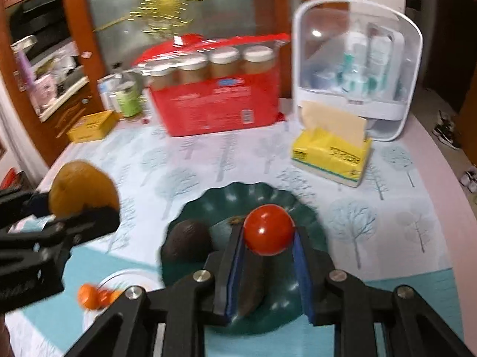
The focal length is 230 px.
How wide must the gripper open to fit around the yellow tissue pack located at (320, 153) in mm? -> 78
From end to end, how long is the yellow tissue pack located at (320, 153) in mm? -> 133
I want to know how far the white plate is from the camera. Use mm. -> 280
